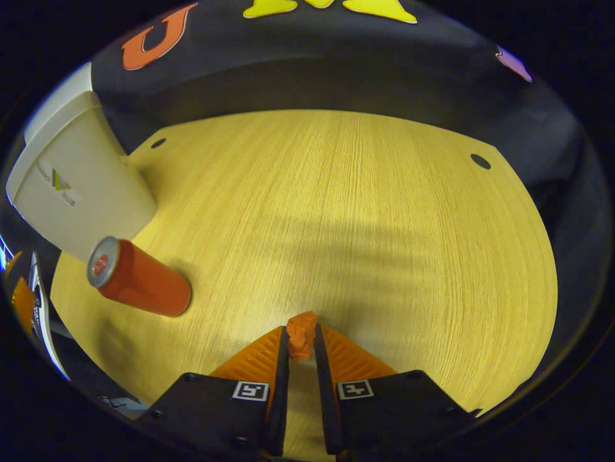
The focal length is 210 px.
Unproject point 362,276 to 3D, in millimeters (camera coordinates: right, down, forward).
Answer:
(58, 53, 202)

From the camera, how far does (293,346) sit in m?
0.115

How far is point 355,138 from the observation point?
0.342 metres

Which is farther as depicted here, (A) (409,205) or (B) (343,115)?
(B) (343,115)

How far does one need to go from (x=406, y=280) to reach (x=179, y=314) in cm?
25.4

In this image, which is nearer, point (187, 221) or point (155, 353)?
point (155, 353)

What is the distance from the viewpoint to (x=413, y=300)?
0.598 ft

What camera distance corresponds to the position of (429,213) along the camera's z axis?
0.241 metres

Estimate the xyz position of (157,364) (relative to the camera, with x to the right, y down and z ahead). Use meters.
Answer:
(-0.183, 0.182, 0.144)

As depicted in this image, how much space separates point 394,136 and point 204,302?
0.451m

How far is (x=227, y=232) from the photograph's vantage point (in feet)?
0.794

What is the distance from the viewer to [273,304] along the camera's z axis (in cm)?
19.1

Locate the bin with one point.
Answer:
(77, 192)

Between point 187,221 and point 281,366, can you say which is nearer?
point 281,366

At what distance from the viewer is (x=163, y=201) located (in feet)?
0.943

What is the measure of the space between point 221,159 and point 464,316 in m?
0.458

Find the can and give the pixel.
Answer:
(137, 285)

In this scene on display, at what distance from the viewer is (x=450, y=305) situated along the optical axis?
0.567ft

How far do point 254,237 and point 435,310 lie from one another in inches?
8.99
